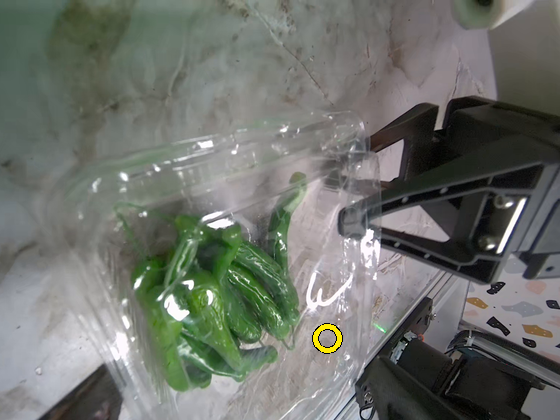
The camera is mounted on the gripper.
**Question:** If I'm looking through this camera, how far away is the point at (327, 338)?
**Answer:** 272 millimetres

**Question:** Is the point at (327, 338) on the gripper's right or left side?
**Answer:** right

